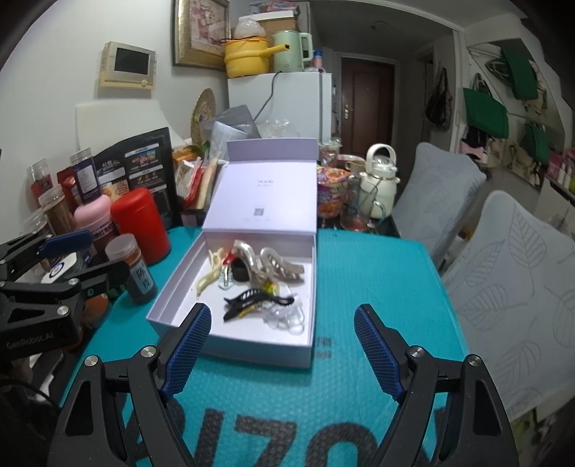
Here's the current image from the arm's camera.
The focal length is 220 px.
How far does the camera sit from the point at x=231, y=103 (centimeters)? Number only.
92.4
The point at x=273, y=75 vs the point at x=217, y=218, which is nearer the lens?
point at x=217, y=218
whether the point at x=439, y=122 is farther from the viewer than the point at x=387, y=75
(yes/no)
no
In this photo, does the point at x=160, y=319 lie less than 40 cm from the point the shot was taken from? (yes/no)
yes
